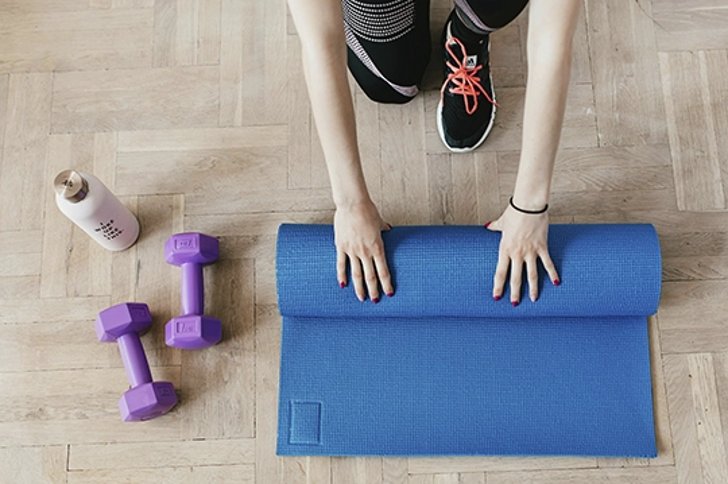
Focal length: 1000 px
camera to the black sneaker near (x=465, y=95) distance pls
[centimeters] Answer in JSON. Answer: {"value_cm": 167.7}
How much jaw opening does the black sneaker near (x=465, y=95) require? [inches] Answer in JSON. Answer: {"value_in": 3.6}
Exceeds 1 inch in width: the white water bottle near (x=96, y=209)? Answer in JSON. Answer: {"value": true}
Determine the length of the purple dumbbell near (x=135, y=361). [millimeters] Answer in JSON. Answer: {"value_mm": 187}
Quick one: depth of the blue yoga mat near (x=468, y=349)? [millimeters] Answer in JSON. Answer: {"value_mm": 1600}
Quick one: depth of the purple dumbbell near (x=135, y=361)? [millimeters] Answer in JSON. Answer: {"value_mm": 1589}
